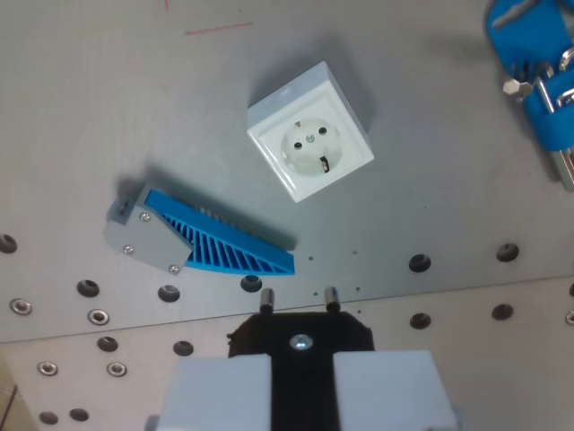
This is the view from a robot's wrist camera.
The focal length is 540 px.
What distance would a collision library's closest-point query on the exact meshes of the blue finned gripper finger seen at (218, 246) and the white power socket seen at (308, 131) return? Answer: approx. 0.059 m
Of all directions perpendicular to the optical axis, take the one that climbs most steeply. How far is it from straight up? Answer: approx. 62 degrees
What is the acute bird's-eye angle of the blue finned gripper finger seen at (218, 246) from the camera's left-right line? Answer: approx. 31 degrees
